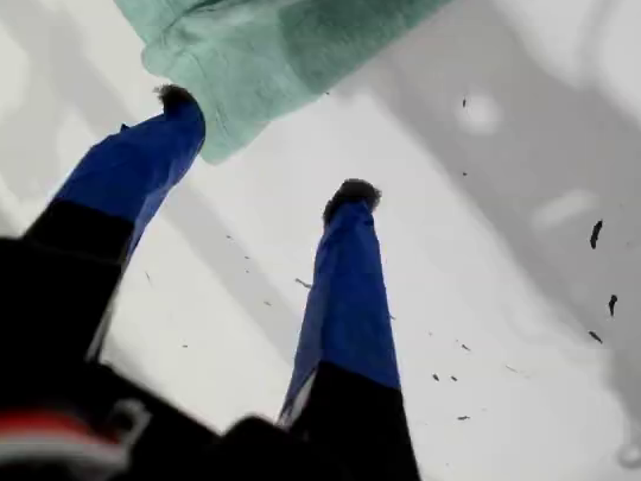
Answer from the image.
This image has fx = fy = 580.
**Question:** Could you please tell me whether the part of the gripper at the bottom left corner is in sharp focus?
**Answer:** No, it is blurry.

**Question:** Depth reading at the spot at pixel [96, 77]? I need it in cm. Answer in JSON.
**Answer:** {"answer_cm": 27.2}

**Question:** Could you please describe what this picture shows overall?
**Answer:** Two gripper fingers wrapped in blue material, with dark worn-looking tips, reach over a white surface. A piece of pale green fabric lies at the top, near the tip of the left finger. Small dark specks and flakes are scattered across the surface, along with soft grey shadows.

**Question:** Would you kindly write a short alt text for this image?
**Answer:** A robot gripper with two blue-wrapped fingers beside a green cloth on a white surface.

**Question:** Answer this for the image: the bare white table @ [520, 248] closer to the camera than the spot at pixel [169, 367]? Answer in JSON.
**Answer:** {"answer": true}

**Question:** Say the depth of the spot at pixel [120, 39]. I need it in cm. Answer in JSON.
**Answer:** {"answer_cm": 25.2}

